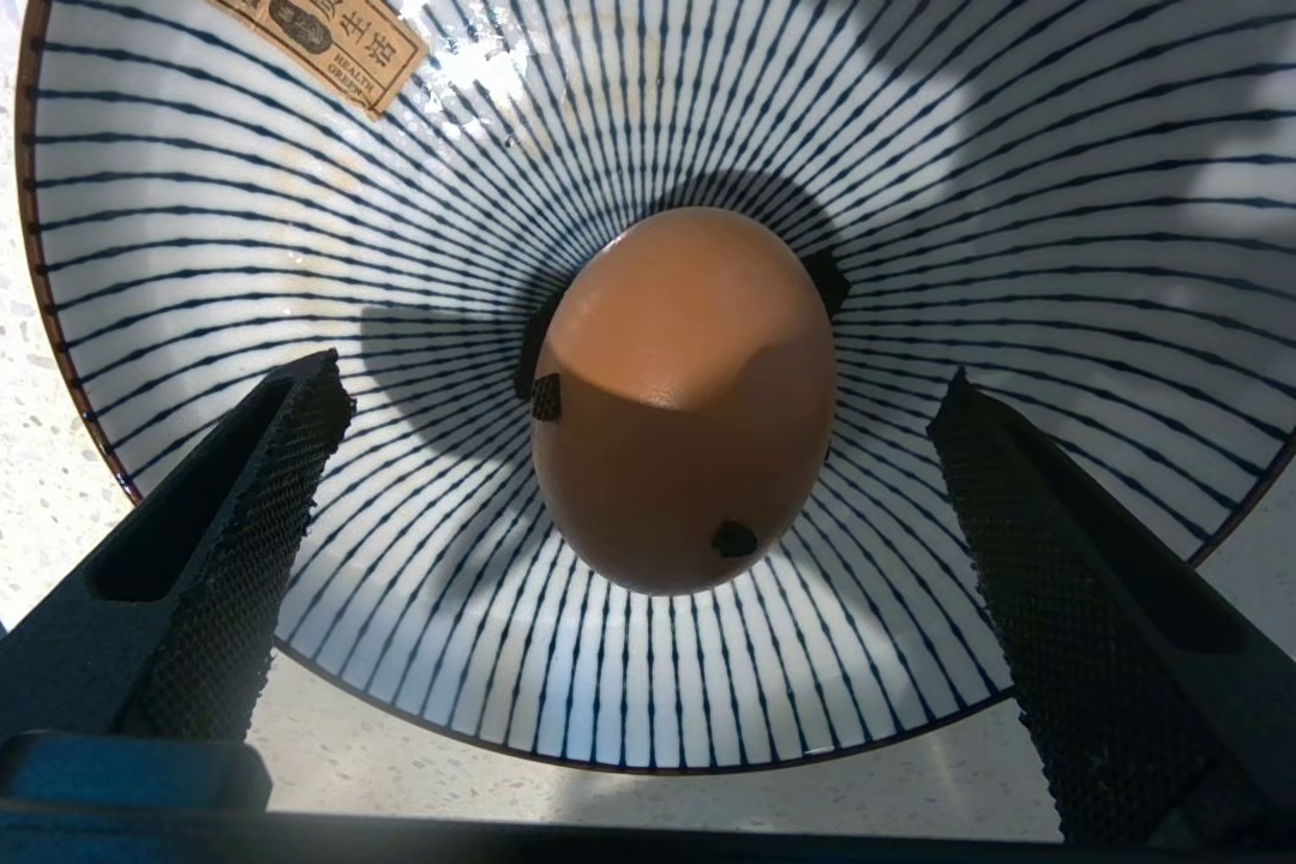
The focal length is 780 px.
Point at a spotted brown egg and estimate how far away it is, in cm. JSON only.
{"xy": [683, 397], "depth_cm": 9.6}
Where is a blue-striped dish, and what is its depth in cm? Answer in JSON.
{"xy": [274, 181], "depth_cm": 12.1}
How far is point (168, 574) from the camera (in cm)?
8.2
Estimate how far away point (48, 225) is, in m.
0.106
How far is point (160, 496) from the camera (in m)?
0.086
